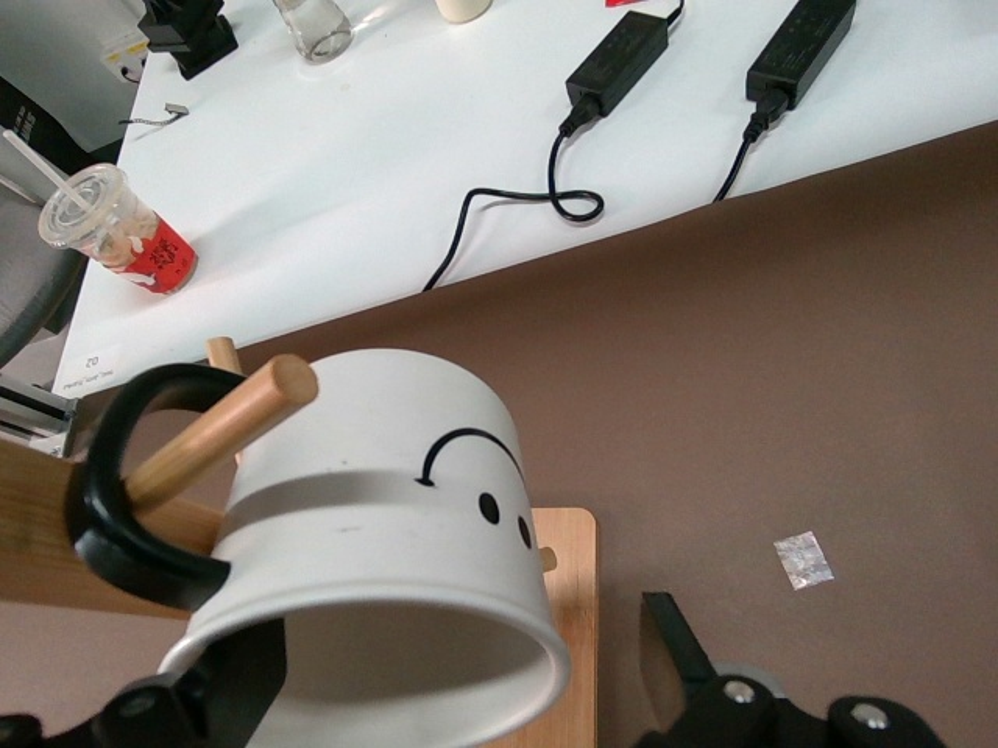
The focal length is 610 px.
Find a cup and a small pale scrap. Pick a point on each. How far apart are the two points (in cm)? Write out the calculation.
Cup: at (119, 232), depth: about 60.1 cm
Small pale scrap: at (802, 557), depth: about 36.5 cm
Difference across the image: about 62.3 cm
Depth difference = 60.1 - 36.5 = 23.6 cm
Straight-line distance = sqrt(difference across the image^2 + depth difference^2) = sqrt(62.3^2 + 23.6^2) = 66.6 cm
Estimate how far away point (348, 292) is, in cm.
58.1
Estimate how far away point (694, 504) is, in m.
0.397
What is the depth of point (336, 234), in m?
0.623
